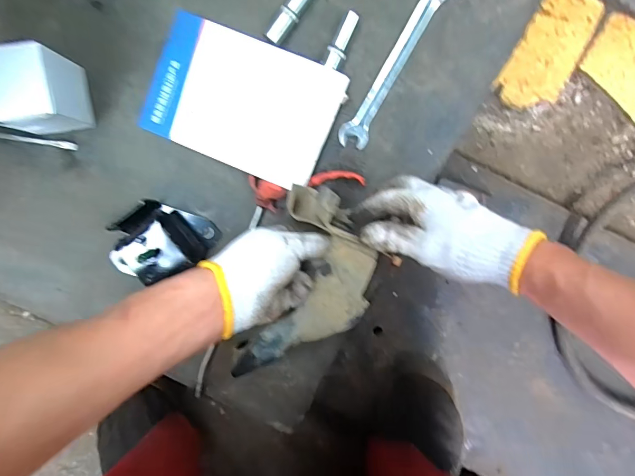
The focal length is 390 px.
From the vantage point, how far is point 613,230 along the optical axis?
0.51 m

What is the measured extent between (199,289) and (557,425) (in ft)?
1.66

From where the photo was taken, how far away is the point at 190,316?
31.6 cm

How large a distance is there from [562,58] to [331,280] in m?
0.38

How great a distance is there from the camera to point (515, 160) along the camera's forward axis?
0.50 m

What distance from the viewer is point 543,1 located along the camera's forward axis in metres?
0.43

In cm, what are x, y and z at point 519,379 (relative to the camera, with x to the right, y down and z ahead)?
(26.6, 18.5, 51.7)

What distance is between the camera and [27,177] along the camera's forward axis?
44.1cm

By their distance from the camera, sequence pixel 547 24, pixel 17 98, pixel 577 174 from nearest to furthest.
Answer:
pixel 17 98
pixel 547 24
pixel 577 174

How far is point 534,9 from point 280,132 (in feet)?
1.03

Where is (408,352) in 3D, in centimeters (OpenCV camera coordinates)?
(11.7, 14.6, 50.2)

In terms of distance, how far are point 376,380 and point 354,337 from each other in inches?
2.40

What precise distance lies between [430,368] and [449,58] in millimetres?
371

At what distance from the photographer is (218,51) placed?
1.406ft

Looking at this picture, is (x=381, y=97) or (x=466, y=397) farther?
(x=466, y=397)

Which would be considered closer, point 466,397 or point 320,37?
point 320,37

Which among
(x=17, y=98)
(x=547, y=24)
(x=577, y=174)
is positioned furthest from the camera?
(x=577, y=174)

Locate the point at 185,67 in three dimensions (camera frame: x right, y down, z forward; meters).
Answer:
(-0.152, -0.196, 0.435)

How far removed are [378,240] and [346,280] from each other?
0.173 feet

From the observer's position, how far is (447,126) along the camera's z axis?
451 mm

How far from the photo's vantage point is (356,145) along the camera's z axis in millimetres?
448

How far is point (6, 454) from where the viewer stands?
0.800ft

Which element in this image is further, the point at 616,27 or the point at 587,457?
the point at 587,457
